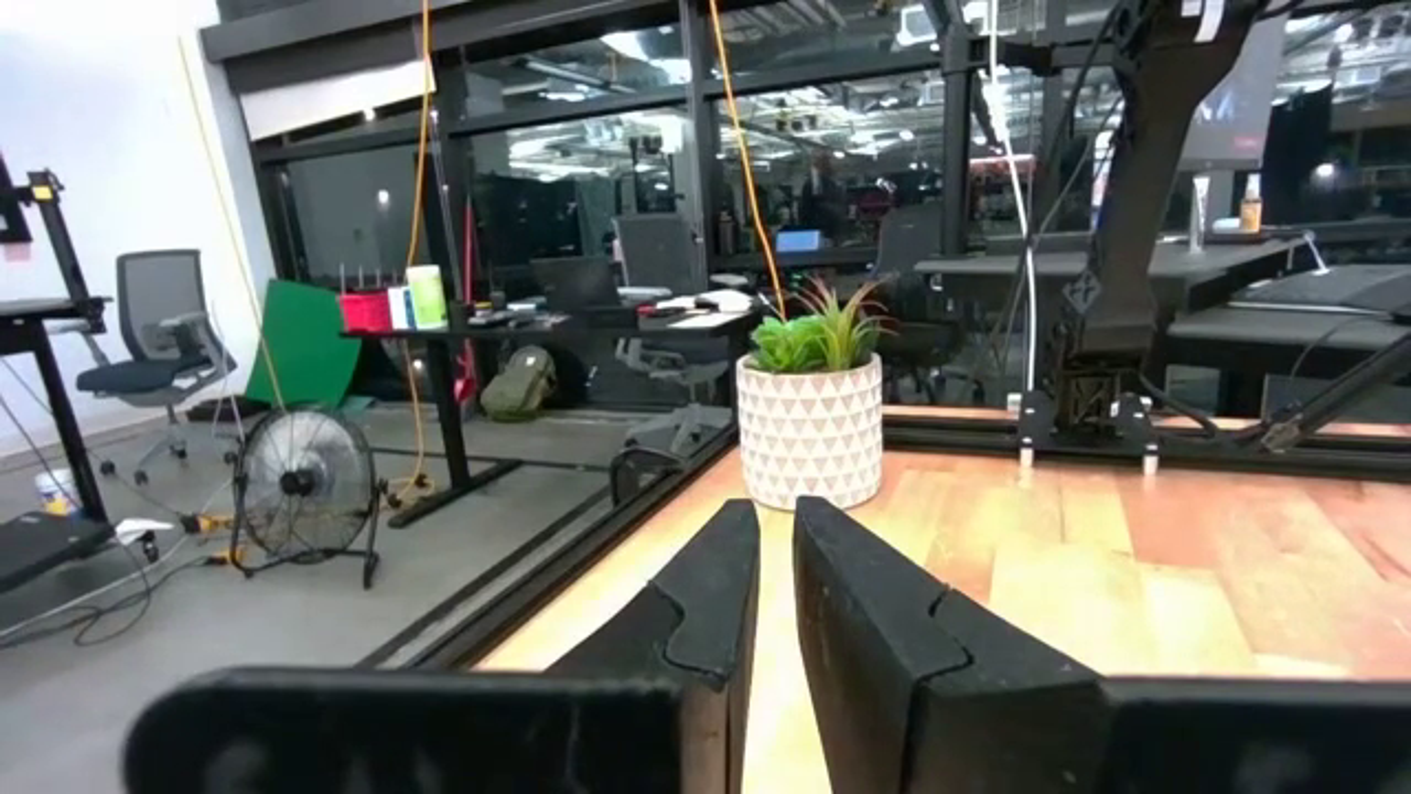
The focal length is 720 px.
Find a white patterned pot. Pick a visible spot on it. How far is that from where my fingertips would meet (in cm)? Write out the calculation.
Where the fingertips would meet: pixel (778, 529), depth ≈ 11.0 cm
White patterned pot: pixel (810, 415), depth ≈ 60.7 cm
Forward = object depth - fingertip depth = 60.7 - 11.0 = 49.7 cm
Right of the fingertips ≈ 7.3 cm
Down from the fingertips ≈ -0.9 cm
Total distance = sqrt(forward^2 + right^2 + down^2) = sqrt(49.7^2 + 7.3^2 + (-0.9)^2) = 50.2 cm
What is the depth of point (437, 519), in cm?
264.5
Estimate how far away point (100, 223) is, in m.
3.269
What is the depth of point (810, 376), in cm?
59.9
